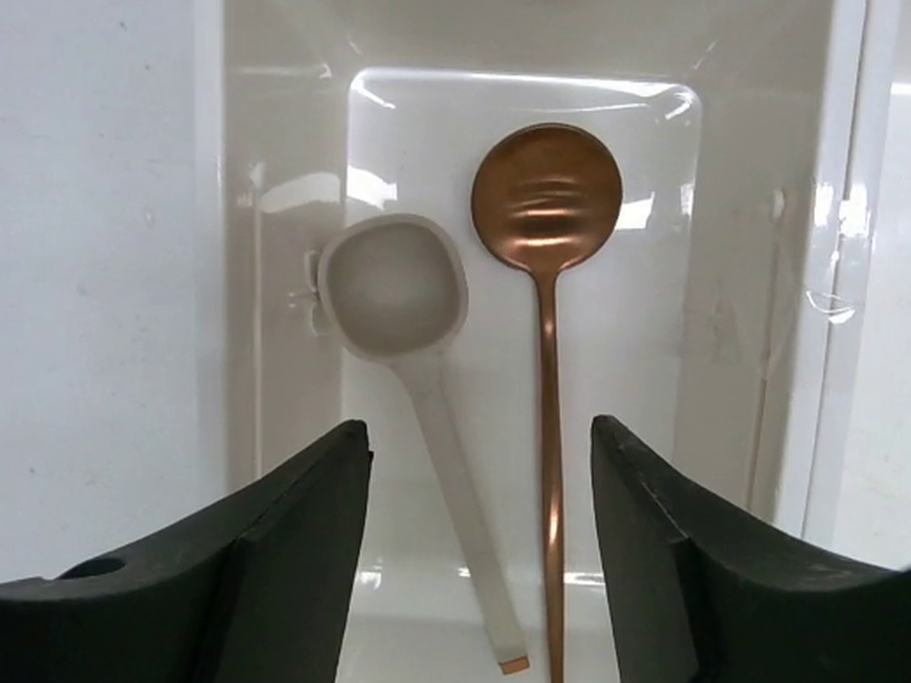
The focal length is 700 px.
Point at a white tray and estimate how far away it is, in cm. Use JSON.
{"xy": [373, 53], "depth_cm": 22.2}
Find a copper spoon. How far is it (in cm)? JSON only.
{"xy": [548, 181], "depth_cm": 21.4}
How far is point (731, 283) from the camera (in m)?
0.199
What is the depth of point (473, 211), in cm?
22.4
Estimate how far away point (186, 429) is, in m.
0.260
